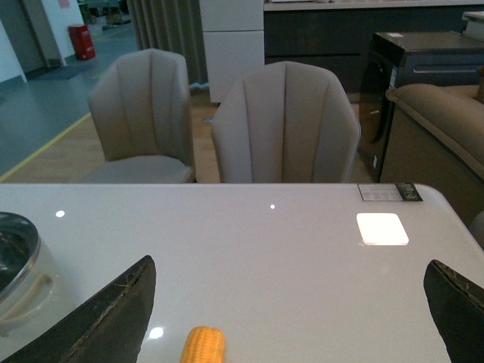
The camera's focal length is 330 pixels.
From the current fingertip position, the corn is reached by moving 7.9 centimeters left, 28.2 centimeters down and 16.3 centimeters forward.
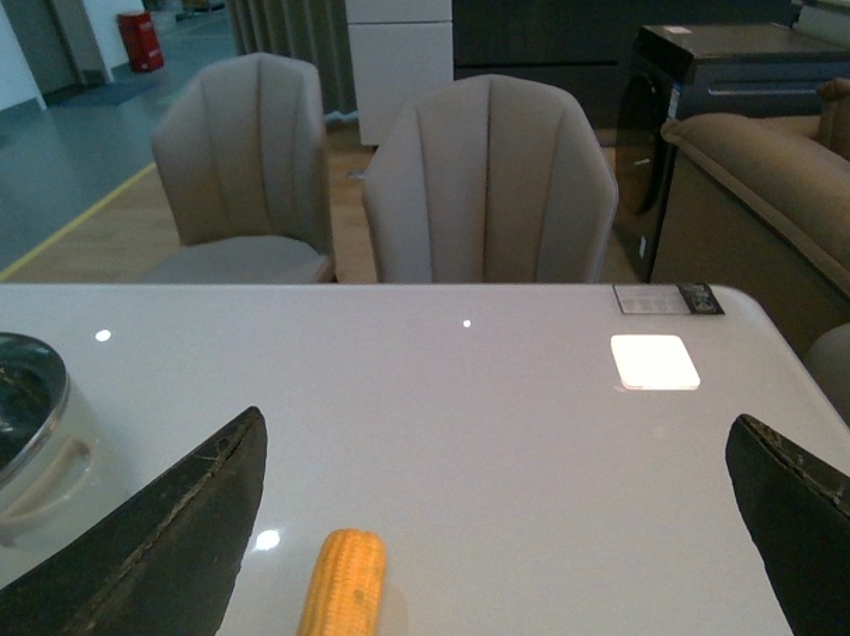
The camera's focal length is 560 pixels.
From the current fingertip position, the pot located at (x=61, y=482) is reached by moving 27.6 centimeters left, 22.6 centimeters down and 19.2 centimeters forward.
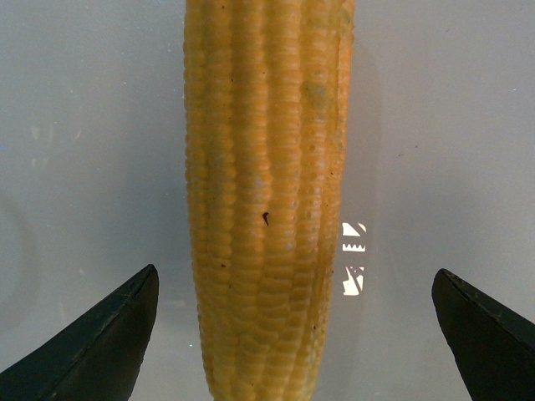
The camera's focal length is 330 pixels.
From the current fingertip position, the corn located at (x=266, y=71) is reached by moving 0.8 centimeters left, 5.8 centimeters up and 0.6 centimeters forward.
